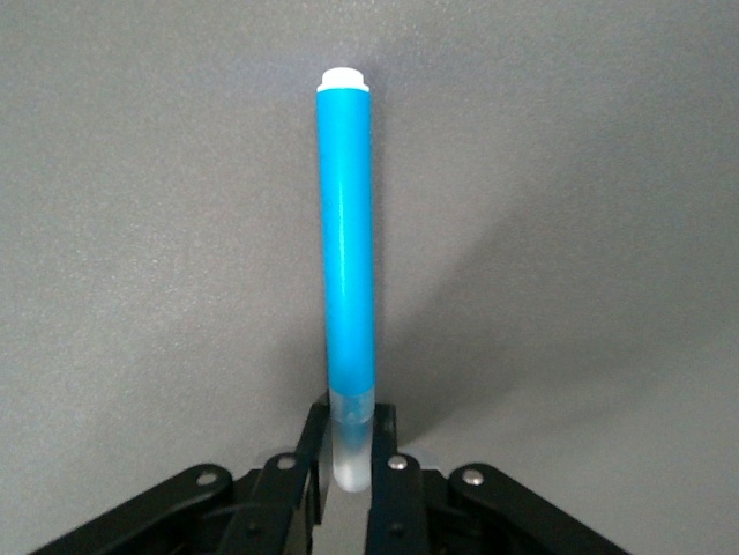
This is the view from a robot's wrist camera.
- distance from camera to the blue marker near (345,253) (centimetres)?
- 12.9 cm
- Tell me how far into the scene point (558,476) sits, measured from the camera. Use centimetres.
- 16.8 cm
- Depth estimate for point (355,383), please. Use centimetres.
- 14.1 cm
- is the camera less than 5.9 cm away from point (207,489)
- no
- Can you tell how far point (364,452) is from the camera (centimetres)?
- 15.0 cm
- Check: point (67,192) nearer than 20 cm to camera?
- yes
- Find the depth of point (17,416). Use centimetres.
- 15.2 cm
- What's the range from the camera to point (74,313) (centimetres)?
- 14.6 cm
